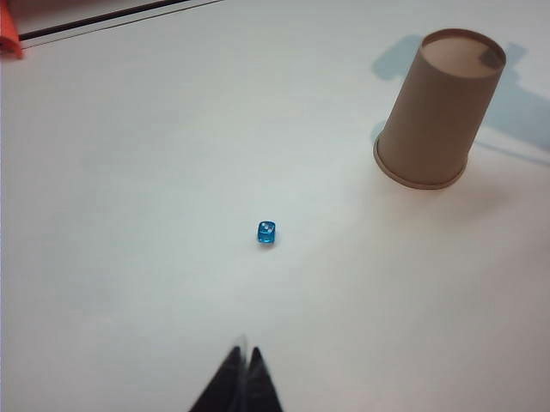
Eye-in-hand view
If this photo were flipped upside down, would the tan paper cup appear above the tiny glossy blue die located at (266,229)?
No
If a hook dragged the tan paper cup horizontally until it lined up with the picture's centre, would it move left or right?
Left
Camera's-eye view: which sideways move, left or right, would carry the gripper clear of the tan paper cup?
Left
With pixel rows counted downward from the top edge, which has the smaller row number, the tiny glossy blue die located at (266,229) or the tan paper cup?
The tan paper cup
